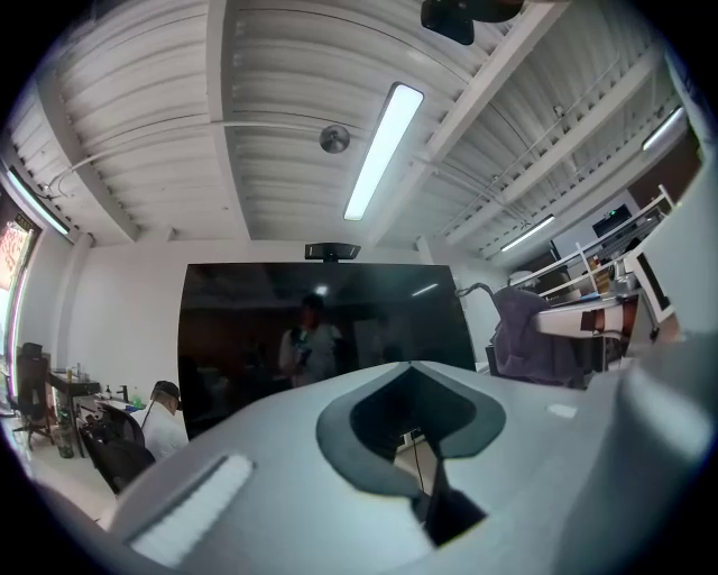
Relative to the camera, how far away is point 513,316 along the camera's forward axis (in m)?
0.159

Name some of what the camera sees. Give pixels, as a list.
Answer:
- cloth (530, 336)

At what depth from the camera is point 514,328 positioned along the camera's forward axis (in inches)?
6.18

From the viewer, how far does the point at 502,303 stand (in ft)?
0.567

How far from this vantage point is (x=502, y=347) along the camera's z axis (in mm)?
172
